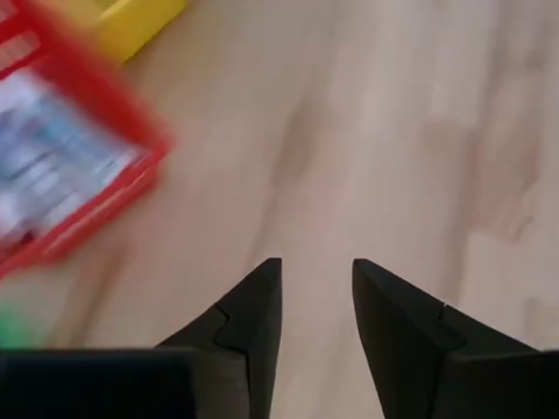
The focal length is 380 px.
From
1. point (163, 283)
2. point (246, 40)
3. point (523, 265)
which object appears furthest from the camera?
point (246, 40)

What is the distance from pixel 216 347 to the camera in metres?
0.060

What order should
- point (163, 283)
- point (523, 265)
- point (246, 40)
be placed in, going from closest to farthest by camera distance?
point (163, 283) < point (523, 265) < point (246, 40)

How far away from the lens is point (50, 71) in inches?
9.26

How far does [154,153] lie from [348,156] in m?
0.134

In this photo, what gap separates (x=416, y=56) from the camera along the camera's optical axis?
29.7cm

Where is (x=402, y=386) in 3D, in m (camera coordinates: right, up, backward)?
(0.024, -0.034, -0.072)

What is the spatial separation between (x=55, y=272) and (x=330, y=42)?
0.814 feet

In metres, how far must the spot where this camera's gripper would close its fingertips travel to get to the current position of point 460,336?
0.051

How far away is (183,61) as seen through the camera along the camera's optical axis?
0.272 m

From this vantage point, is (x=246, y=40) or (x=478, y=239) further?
(x=246, y=40)

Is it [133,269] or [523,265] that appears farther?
[523,265]

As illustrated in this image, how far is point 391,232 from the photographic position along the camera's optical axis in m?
0.250

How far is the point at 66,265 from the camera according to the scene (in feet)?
0.725

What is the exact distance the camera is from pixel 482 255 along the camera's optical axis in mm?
252

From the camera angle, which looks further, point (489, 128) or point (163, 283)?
point (489, 128)

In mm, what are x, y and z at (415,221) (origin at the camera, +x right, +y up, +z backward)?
(92, -8, -254)

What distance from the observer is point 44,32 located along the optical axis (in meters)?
0.210

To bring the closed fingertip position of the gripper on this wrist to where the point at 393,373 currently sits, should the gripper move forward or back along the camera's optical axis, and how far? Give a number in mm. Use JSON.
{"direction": "back", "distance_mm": 33}

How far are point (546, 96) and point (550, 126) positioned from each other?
0.092 ft

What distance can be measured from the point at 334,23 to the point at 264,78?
78 mm

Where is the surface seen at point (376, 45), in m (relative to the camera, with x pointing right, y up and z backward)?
(0.077, 0.129, -0.296)

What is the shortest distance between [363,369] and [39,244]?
0.184m

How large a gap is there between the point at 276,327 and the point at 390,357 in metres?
0.028

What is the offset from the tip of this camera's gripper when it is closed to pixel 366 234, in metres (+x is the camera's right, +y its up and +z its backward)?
(0.045, 0.004, -0.139)

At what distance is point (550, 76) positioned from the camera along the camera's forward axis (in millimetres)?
307

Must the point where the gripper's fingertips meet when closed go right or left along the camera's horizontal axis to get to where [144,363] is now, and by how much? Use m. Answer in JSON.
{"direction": "left", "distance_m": 0.024}
